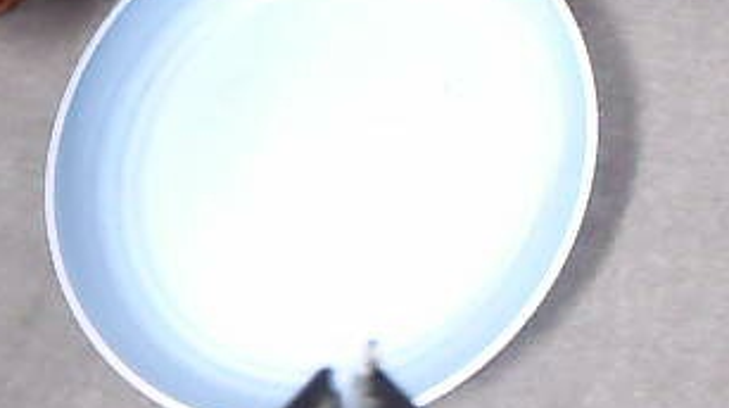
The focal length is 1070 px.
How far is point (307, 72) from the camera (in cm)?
40.5
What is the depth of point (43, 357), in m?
0.40
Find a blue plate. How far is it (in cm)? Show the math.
Location: (117, 314)
Endpoints: (46, 206), (597, 104)
Size in the image = sqrt((597 - 46)**2 + (206 - 104)**2) = 560 px
Actual size ~ 20.1 cm
Distance = focal length * actual size / size in the image = 1070 * 20.1 / 560 = 38.4 cm
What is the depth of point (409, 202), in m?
0.38
